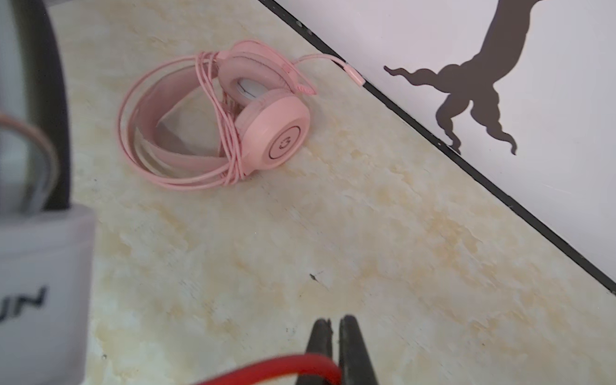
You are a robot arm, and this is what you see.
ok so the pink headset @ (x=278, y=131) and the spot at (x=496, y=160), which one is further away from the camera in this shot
the spot at (x=496, y=160)
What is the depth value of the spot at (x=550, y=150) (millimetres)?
436 mm
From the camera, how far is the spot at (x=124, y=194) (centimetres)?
38.4 cm
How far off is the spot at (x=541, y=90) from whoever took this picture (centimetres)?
39.6 cm
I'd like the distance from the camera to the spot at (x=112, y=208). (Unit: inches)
14.8 in
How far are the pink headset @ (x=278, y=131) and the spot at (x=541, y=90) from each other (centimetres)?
36.6 cm
